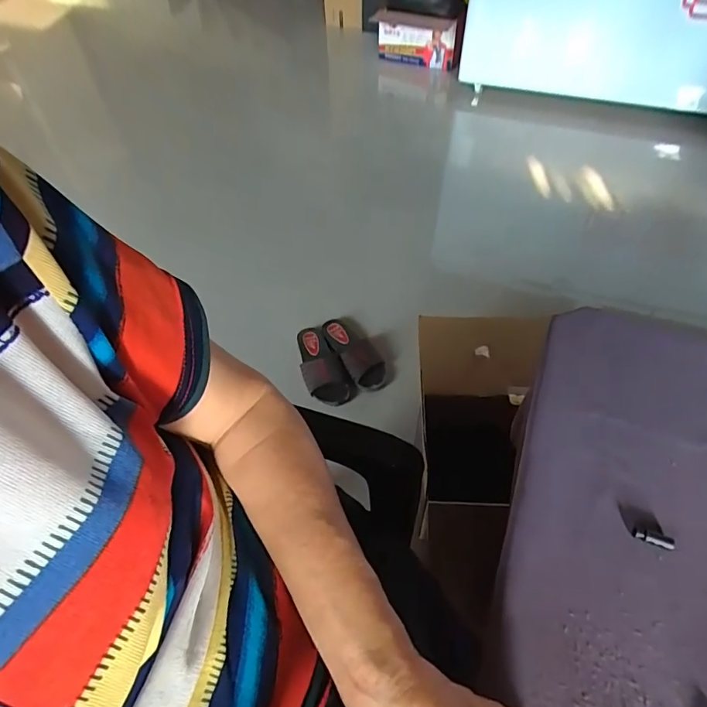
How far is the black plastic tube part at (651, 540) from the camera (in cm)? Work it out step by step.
Edges: (634, 531), (675, 546)
True size parallel to the image plane ~ 3.0 cm
Size in pixels = sqrt((675 - 634)**2 + (546 - 531)**2) = 44 px
Focal length ~ 470 px
Distance = focal length * true size / size in pixels = 470 * 3.0 / 44 = 32.0 cm
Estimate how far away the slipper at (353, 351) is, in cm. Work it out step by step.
Edges: (334, 319), (380, 388)
True size parallel to the image plane ~ 19.1 cm
Size in pixels = sqrt((380 - 334)**2 + (388 - 319)**2) = 83 px
Distance = focal length * true size / size in pixels = 470 * 19.1 / 83 = 108.2 cm
